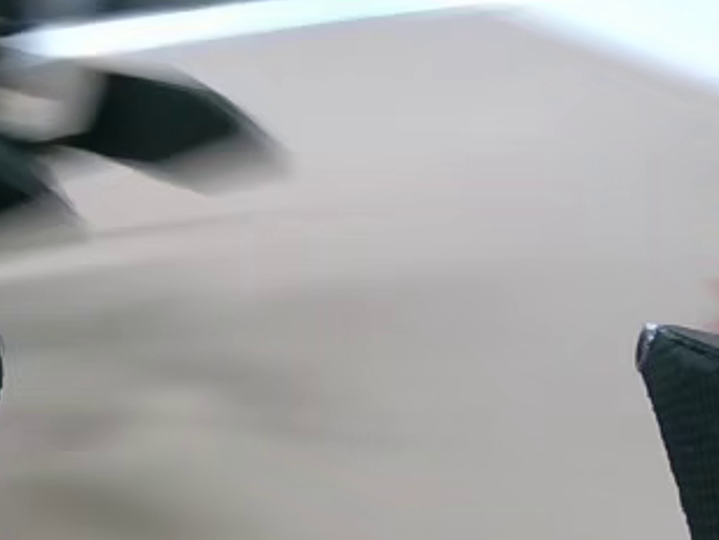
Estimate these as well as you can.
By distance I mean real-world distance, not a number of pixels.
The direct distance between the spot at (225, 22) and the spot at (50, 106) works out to 23 inches.
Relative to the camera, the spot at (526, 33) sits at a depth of 33 inches.
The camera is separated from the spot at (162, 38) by 31 inches.
